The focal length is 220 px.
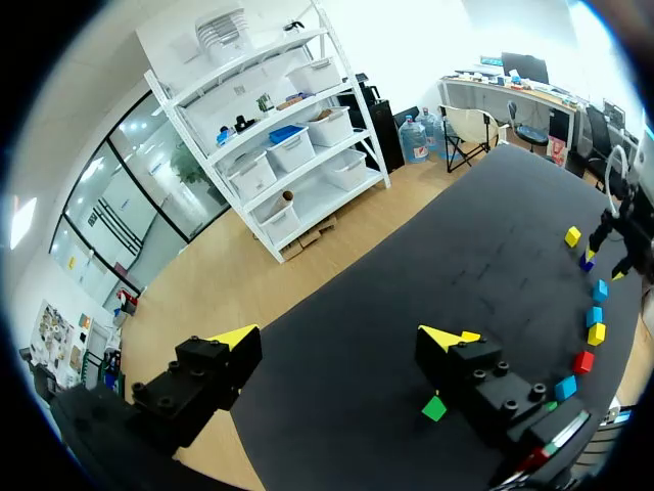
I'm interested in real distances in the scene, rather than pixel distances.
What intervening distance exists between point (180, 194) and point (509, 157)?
3.237 metres

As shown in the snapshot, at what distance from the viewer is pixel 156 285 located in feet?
7.666

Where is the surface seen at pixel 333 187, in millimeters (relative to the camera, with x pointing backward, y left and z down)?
(-1764, 28, -525)

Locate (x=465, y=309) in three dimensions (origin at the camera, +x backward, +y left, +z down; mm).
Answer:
(-314, -222, 103)

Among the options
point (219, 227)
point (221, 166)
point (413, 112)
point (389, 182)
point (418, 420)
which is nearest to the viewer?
point (418, 420)

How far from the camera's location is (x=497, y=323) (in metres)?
0.272

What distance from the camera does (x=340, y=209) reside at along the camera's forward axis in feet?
5.925

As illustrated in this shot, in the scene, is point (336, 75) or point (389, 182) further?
point (389, 182)

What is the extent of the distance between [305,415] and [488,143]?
1874 millimetres

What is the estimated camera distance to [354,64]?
145.5 centimetres

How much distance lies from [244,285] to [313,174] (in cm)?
115.9

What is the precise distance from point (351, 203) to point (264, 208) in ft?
2.407

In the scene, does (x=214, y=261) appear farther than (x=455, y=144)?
Yes

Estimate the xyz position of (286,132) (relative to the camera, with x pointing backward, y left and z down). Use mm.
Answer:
(-1285, 343, -801)

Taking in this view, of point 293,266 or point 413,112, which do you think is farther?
point 413,112

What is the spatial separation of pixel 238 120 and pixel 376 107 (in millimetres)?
1080

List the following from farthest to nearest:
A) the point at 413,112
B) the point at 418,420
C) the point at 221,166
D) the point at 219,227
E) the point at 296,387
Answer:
the point at 219,227 → the point at 413,112 → the point at 221,166 → the point at 296,387 → the point at 418,420

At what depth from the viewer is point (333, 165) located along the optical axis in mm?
1617

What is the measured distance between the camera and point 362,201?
1.775m

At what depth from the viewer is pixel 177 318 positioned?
1.708 metres

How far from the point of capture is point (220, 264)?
195.7 centimetres

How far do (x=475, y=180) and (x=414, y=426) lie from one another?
603 mm

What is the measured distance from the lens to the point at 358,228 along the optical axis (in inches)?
62.66
